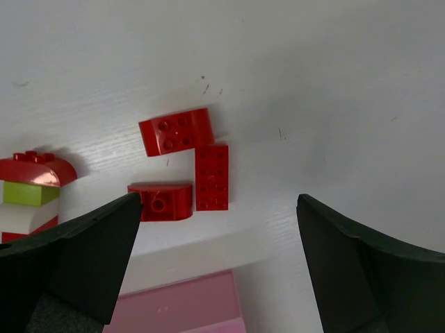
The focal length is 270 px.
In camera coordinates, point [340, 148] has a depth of 28.3 cm.
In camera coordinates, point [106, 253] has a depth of 10.9 cm.
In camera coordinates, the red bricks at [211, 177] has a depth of 25.6 cm.
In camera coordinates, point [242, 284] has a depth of 30.2 cm.
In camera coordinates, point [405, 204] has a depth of 30.1 cm.
